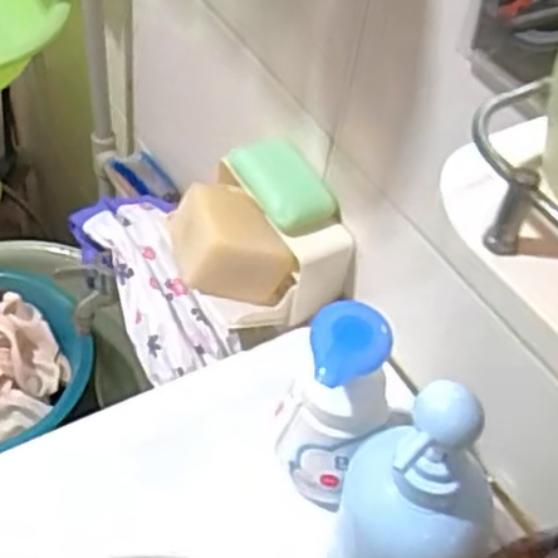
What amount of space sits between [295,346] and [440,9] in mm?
277

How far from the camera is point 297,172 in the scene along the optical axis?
2.003 feet

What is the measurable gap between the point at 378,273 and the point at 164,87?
41.4cm

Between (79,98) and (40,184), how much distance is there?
0.20 metres

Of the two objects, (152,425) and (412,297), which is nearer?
(152,425)

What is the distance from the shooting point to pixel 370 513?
1.642ft

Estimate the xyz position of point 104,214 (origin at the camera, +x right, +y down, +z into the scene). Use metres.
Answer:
(-0.166, -0.061, 0.808)

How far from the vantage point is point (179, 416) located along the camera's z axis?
59.9 centimetres

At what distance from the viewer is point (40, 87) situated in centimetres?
135.6

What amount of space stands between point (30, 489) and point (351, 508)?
206 mm

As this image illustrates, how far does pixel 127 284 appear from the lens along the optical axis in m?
0.76

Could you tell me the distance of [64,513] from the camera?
0.56 metres

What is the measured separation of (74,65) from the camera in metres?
1.30

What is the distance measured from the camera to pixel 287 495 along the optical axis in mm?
591

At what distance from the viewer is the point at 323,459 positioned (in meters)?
0.56

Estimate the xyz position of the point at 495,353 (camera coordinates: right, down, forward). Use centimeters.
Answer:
(16.7, 5.6, 72.1)

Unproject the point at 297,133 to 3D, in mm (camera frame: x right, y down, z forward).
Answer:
(14, -116, 684)

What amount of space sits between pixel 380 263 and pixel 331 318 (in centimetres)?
15.2

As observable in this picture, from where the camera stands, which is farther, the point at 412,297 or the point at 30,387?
the point at 30,387

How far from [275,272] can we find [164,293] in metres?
0.17

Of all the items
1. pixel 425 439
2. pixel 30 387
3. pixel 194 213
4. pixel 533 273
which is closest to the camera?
pixel 533 273

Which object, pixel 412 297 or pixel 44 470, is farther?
pixel 412 297

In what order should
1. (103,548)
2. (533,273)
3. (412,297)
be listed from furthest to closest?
(412,297) > (103,548) > (533,273)
